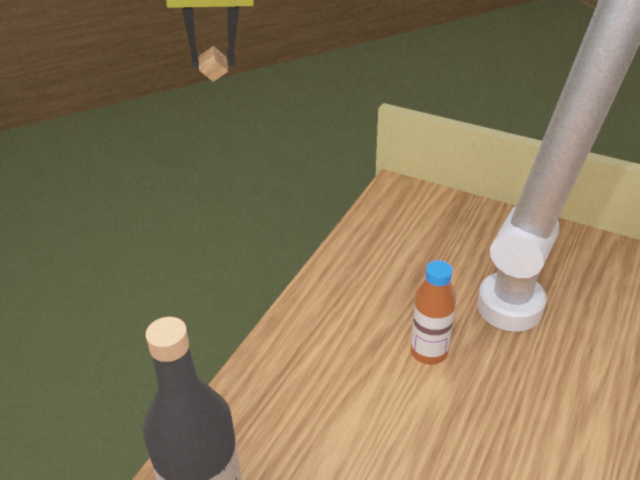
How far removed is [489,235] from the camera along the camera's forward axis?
1071 mm

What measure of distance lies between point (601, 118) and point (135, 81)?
257.9 cm

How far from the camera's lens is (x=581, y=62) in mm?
688

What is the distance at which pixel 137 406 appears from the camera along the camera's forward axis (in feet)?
5.88

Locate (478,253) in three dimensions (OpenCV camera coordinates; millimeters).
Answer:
(236, 20, 1040)

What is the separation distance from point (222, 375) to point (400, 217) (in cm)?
40.1

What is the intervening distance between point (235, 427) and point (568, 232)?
593mm

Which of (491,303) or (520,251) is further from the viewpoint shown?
(491,303)

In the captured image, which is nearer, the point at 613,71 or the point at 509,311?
the point at 613,71

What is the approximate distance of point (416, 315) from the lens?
2.769 ft

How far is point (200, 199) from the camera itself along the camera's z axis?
246.8cm

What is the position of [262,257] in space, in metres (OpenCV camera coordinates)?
(-0.184, 0.056, 2.226)

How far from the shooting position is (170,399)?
55.4 cm

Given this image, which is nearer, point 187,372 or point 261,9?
point 187,372

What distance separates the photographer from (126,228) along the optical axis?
2.35m

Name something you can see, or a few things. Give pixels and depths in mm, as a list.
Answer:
- bottle (186, 414): 559 mm

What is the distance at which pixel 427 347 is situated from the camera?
2.822 feet

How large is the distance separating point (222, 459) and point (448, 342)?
37.0 cm
